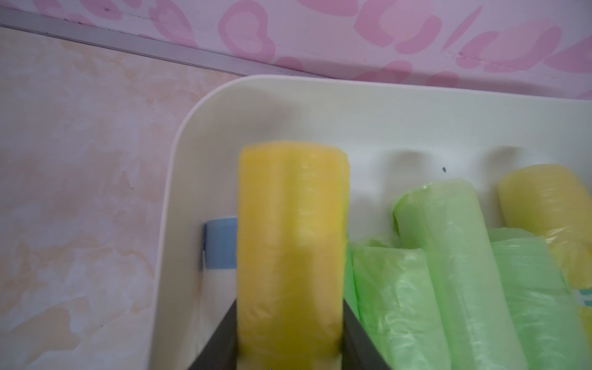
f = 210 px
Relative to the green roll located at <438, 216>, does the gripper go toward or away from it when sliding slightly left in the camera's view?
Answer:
away from
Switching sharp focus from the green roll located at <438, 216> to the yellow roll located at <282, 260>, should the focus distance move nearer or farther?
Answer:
nearer
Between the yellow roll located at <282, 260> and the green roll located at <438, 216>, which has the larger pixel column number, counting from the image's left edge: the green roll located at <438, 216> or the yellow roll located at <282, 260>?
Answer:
the green roll
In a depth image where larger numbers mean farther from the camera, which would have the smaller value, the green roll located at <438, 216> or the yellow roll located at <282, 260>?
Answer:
the yellow roll
